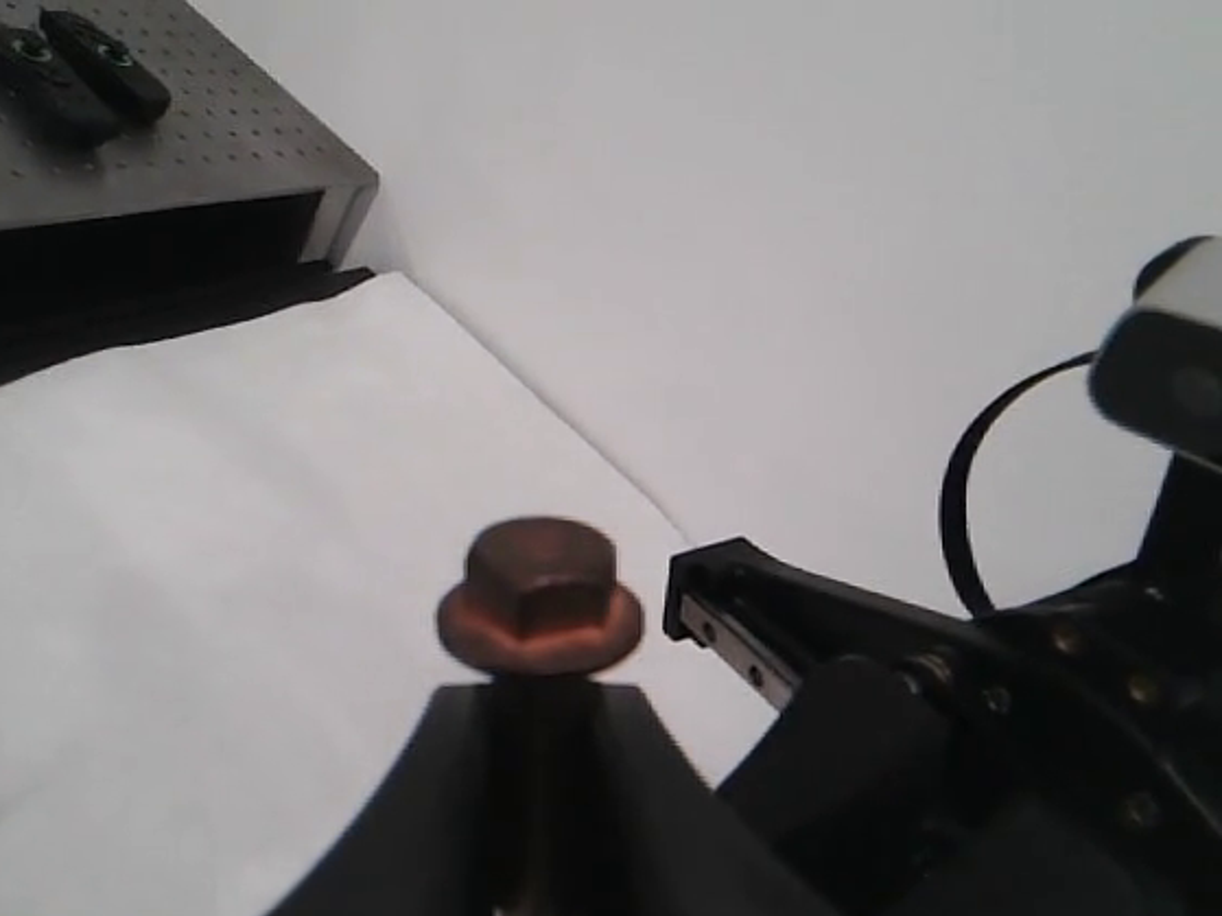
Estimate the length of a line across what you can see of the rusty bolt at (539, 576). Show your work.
True size ≈ 1.4 cm
Opposite edges: (539, 519), (539, 674)
Size in pixels = 674 − 519 = 155 px
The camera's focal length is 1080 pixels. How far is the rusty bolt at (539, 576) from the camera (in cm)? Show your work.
Depth = focal length × true size / size in pixels = 1080 × 1.4 / 155 = 9.8 cm
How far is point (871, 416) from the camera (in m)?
0.72
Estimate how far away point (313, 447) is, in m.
0.68
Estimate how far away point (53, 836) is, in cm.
43.2
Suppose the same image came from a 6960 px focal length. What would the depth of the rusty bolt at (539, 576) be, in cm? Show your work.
Depth = focal length × true size / size in pixels = 6960 × 1.4 / 155 = 62.9 cm
